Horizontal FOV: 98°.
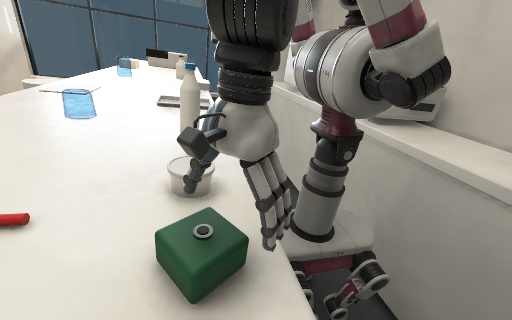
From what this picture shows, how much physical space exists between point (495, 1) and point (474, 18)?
106 millimetres

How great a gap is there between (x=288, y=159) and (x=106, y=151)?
6.323 feet

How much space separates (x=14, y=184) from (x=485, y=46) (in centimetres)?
217.3

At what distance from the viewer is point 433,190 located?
0.987m

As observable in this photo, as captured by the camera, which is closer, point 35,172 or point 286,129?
point 35,172

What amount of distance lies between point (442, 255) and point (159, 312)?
1.155 meters

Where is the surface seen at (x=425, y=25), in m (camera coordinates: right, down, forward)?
(0.315, -0.250, 0.416)

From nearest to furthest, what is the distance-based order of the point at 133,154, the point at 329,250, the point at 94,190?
the point at 94,190, the point at 133,154, the point at 329,250

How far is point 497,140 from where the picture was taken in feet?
4.182

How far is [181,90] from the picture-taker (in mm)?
761

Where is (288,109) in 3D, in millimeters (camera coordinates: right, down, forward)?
(350, -544, 2409)

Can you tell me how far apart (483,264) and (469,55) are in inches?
50.98

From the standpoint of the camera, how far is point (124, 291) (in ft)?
0.957

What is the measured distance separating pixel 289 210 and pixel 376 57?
1.277 ft

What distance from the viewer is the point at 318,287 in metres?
1.324

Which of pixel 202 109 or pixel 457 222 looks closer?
pixel 457 222

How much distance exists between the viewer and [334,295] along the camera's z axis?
95.9cm

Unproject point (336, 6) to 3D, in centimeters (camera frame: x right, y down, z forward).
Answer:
(95.9, -182.9, 266.7)

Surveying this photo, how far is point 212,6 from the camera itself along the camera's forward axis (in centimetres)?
19.7

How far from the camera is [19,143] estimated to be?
0.611m

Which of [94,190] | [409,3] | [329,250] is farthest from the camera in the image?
[329,250]

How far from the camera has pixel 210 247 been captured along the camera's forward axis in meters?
0.300

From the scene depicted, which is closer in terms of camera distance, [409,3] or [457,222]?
[409,3]
